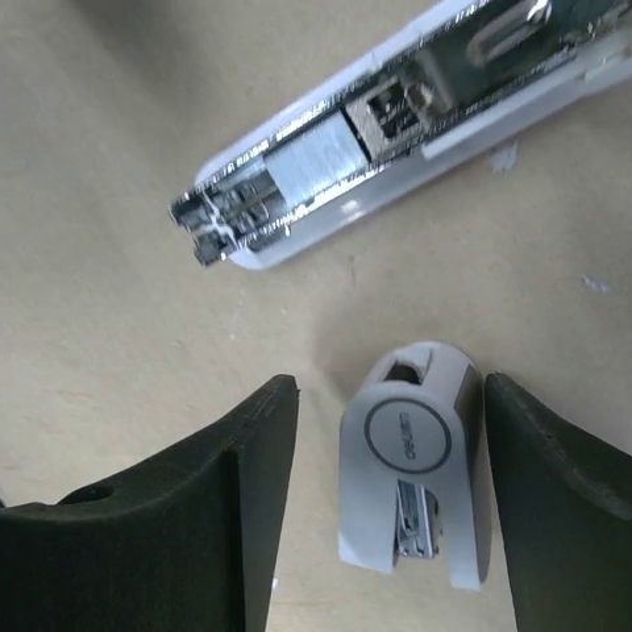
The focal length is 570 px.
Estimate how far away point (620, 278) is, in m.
0.133
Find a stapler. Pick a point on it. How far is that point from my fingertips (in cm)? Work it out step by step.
Where the fingertips would meet: at (390, 384), depth: about 15.0 cm
Stapler: at (415, 461), depth: about 13.4 cm
Forward = object depth - fingertip depth = 13.4 - 15.0 = -1.6 cm
Right of the fingertips: about 0.6 cm
Down from the fingertips: about 1.7 cm
Distance = sqrt(forward^2 + right^2 + down^2) = sqrt((-1.6)^2 + 0.6^2 + 1.7^2) = 2.4 cm
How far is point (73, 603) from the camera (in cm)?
5.3
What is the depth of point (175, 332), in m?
0.172
